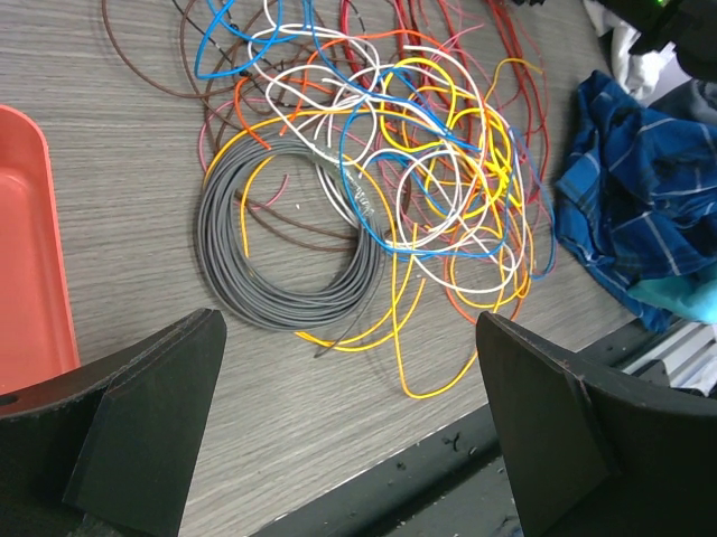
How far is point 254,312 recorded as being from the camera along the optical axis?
24.3cm

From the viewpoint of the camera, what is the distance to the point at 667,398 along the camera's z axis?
76mm

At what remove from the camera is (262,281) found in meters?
0.247

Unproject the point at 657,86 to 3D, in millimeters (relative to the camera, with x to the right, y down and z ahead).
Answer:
(446, -276, 652)

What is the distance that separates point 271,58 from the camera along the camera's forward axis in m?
0.284

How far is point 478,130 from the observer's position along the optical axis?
1.297ft

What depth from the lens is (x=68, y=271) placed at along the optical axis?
202mm

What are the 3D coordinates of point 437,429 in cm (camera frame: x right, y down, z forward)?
(5.6, 11.3, 31.3)

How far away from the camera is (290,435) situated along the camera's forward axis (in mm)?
250

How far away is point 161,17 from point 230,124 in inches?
2.72

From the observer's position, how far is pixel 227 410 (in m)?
0.233

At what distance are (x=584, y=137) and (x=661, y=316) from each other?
0.840 feet

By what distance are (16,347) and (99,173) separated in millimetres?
88

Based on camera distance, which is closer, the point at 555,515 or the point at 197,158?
the point at 555,515

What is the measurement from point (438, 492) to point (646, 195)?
355 millimetres

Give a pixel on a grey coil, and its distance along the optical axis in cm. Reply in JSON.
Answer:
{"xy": [286, 239], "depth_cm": 26.9}

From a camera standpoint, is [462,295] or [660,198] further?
[660,198]

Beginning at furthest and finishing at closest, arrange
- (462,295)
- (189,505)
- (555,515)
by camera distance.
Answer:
(462,295) → (189,505) → (555,515)
